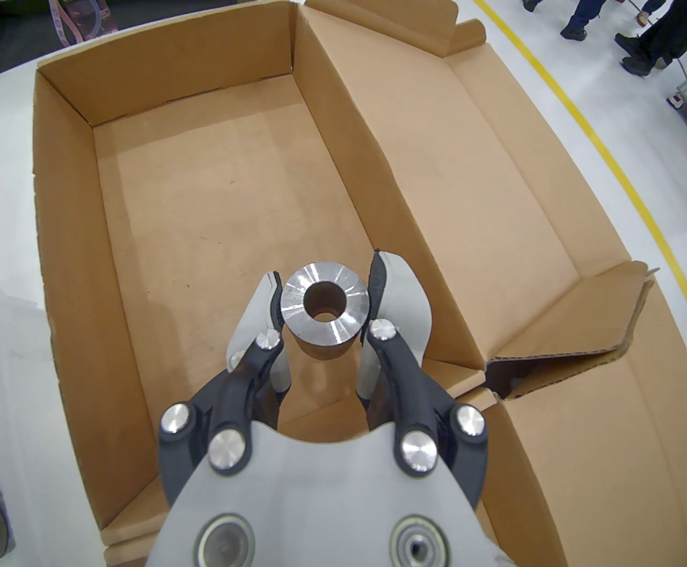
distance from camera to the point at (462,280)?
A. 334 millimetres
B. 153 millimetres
B
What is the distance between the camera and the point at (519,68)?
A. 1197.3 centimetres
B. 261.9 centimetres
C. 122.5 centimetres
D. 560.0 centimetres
C
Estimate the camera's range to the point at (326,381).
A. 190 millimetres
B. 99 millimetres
A
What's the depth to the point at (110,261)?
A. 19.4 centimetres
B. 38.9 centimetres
A
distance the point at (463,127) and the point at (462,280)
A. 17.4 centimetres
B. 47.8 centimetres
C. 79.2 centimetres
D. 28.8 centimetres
A
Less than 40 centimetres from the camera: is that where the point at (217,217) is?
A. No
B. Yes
B
